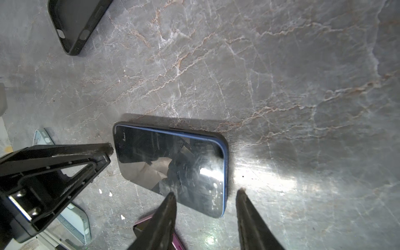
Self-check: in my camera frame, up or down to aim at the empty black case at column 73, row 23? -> up
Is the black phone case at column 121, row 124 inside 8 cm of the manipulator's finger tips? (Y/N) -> N
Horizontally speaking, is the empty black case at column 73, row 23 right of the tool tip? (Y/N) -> N
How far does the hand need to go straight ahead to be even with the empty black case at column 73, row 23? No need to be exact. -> approximately 16 cm
